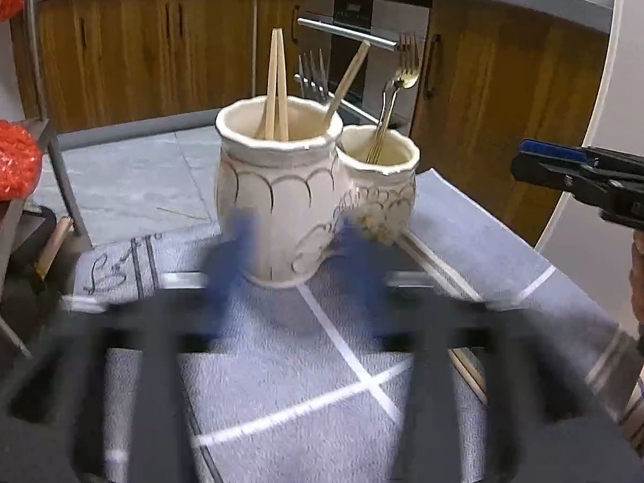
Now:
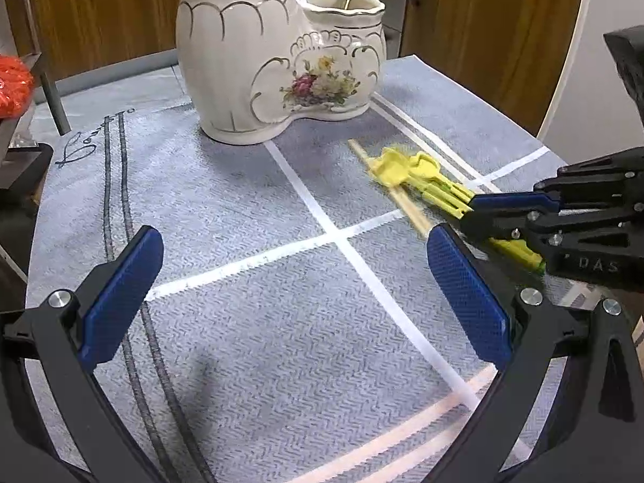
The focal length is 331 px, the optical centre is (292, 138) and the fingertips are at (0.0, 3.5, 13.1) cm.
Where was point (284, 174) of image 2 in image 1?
[319, 322]
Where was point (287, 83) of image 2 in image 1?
[327, 241]
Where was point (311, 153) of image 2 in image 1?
[342, 299]
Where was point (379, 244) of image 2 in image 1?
[405, 387]
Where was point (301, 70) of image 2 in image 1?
[340, 226]
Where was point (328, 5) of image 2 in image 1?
[363, 149]
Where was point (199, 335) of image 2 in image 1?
[258, 472]
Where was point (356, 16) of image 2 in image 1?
[395, 174]
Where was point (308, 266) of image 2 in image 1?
[347, 412]
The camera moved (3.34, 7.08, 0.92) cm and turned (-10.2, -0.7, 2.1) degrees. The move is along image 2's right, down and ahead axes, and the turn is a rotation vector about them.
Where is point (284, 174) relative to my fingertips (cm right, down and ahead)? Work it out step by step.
Same point in image 1: (319, 322)
Lens distortion: too large to triangulate
Estimated depth ≈ 22.9 cm
Right of the camera = (x - centre x) × depth / focal length = (284 - 292) × 22.9 / 331 = -0.6 cm
Down from the camera = (y - centre y) × depth / focal length = (174 - 138) × 22.9 / 331 = 2.5 cm
From the fingertips = (right, down, depth) - fingertips = (-0.6, 2.5, 22.9) - (0.0, 3.5, 13.1) = (-0.6, -1.0, 9.8) cm
Would the fingertips close on that exact spot? no
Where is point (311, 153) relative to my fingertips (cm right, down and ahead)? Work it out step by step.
Same point in image 1: (342, 299)
Lens distortion: too large to triangulate
Estimated depth ≈ 24.8 cm
Right of the camera = (x - centre x) × depth / focal length = (311 - 292) × 24.8 / 331 = 1.4 cm
Down from the camera = (y - centre y) × depth / focal length = (153 - 138) × 24.8 / 331 = 1.1 cm
From the fingertips = (right, down, depth) - fingertips = (1.4, 1.1, 24.8) - (0.0, 3.5, 13.1) = (1.4, -2.4, 11.7) cm
Would the fingertips close on that exact spot? no
